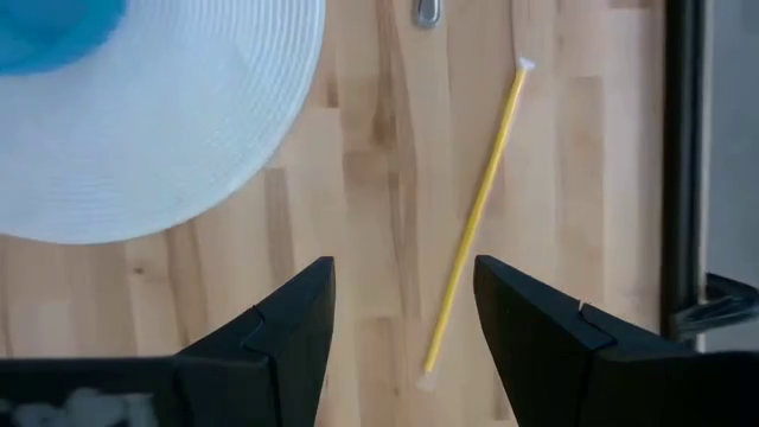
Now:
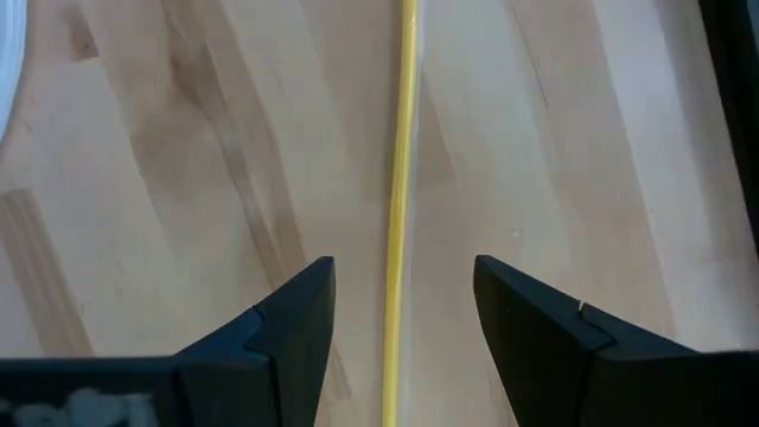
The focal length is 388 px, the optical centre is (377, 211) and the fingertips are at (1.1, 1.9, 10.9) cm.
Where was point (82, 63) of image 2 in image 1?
[329, 109]
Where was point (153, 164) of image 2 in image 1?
[352, 174]
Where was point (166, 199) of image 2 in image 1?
[353, 193]
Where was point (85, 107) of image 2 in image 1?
[325, 132]
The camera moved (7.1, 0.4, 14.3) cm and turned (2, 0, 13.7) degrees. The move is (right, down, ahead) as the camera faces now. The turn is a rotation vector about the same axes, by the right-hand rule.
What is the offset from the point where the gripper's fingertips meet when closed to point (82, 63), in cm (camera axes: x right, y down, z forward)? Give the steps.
In image 1: (329, 109)
Lens distortion: small
Corrected for the turn = (329, 109) rotated by (-2, 0, -13.7) degrees = (308, 137)
Parallax in x = 308 - 82 = 226 px
Pixels from centre = 308 - 377 = -69 px
Depth = (focal length · move right - pixels from centre · move ahead) / parallax = (388 · 7.1 - (-69) · 14.3) / 226 = (2754.8 - (-986.7)) / 226 = 3741.5 / 226 = 16.6 cm
Right of the camera ≈ -12.8 cm
Down from the camera ≈ -6.4 cm
From the fingertips = (right, down, depth) - fingertips = (-12.8, -6.4, 16.6) - (1.1, 1.9, 10.9) = (-13.9, -8.3, 5.7) cm
Would the fingertips close on that exact spot? no
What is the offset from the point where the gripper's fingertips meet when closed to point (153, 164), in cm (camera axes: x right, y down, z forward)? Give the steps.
In image 1: (352, 174)
Lens distortion: small
Corrected for the turn = (352, 174) rotated by (-2, 0, -13.7) degrees = (346, 194)
Parallax in x = 346 - 153 = 193 px
Pixels from centre = 346 - 377 = -31 px
Depth = (focal length · move right - pixels from centre · move ahead) / parallax = (388 · 7.1 - (-31) · 14.3) / 193 = (2754.8 - (-443.3)) / 193 = 3198.1 / 193 = 16.6 cm
Right of the camera = (x - centre x) · depth / focal length = (153 - 377) · 16.6 / 388 = -9.6 cm
Down from the camera = (y - centre y) · depth / focal length = (164 - 211) · 16.6 / 388 = -2.0 cm
From the fingertips = (right, down, depth) - fingertips = (-9.6, -2.0, 16.6) - (1.1, 1.9, 10.9) = (-10.7, -3.9, 5.7) cm
Would the fingertips close on that exact spot? no
